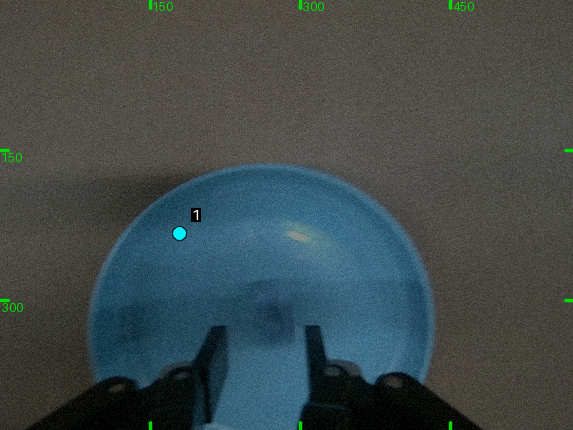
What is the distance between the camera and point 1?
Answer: 8.0 inches.
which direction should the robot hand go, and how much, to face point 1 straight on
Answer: 2.1 inches to the left; 1.8 inches up.
